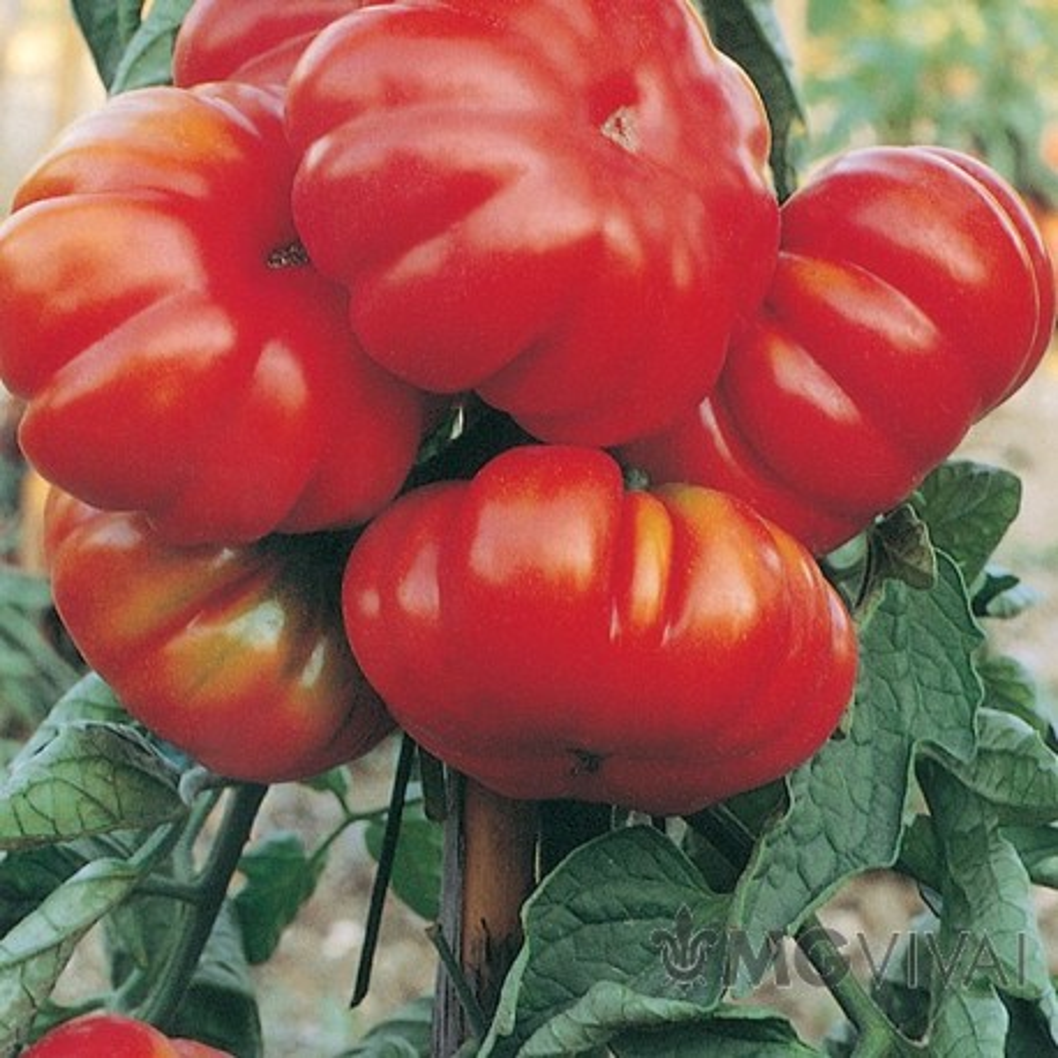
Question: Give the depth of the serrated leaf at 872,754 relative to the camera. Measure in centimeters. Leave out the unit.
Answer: 67.1

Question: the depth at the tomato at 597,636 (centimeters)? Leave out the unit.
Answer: 60.2

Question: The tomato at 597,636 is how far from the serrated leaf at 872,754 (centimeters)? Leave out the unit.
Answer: 9.6

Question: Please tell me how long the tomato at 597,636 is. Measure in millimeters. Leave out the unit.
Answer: 100

